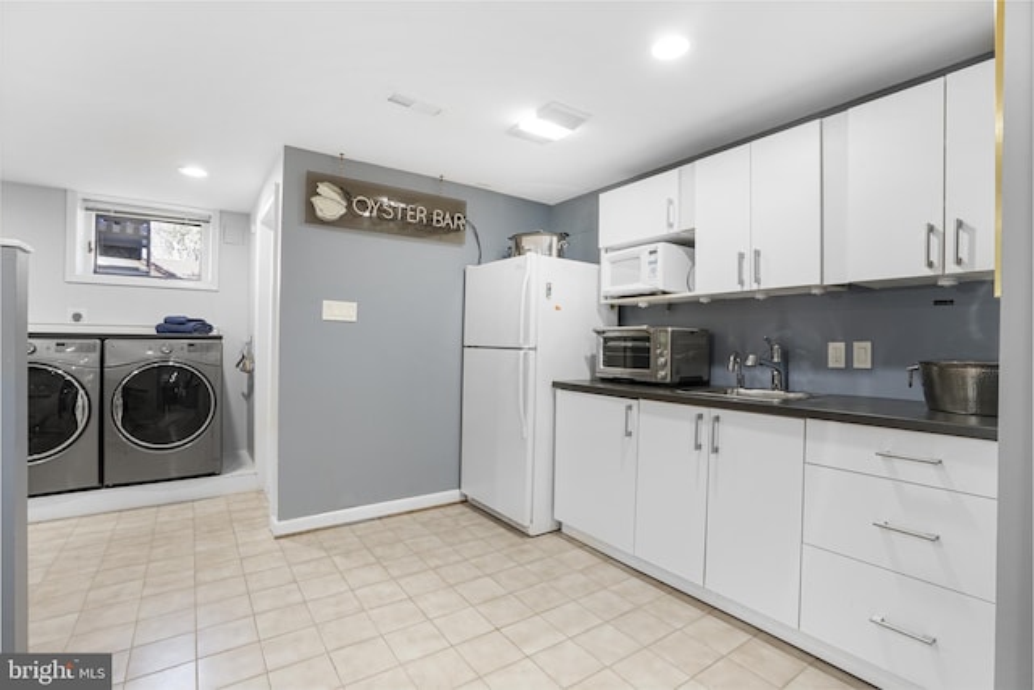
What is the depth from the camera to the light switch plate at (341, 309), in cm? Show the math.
Opposite edges: (321, 310), (358, 312)
True size across the line of sight ≈ 23.5 cm
Apparent size = √((358 − 321)² + (312 − 310)²) = 37 px
Focal length ≈ 490 px
Distance = focal length × true size ÷ apparent size = 490 × 23.5 ÷ 37 = 311.2 cm
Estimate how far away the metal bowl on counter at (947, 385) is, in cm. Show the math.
Opposite edges: (908, 386), (998, 389)
True size across the line of sight ≈ 30.7 cm
Apparent size = √((998 − 908)² + (389 − 386)²) = 90 px
Distance = focal length × true size ÷ apparent size = 490 × 30.7 ÷ 90 = 167.1 cm
